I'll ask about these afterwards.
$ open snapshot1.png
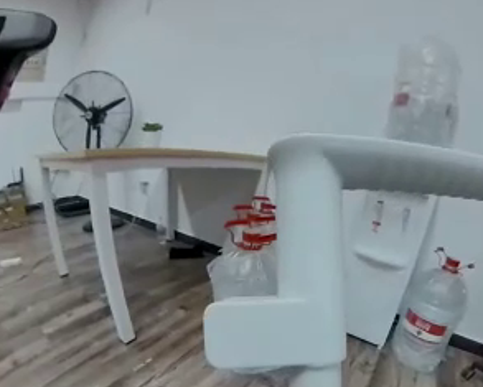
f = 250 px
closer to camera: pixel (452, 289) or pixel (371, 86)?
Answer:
pixel (452, 289)
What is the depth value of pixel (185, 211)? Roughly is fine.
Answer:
206 centimetres
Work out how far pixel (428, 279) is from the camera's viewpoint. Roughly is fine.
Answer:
79 centimetres
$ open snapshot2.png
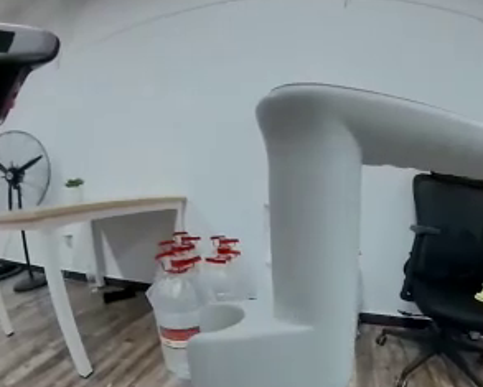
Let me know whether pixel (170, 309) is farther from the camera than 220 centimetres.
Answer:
nope
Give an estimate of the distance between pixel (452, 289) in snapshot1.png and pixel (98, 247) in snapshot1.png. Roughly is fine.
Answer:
135 centimetres
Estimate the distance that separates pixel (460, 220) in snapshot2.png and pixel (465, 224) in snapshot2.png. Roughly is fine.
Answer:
4 centimetres
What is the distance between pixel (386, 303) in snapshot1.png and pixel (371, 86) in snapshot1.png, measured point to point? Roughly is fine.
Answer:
104 centimetres
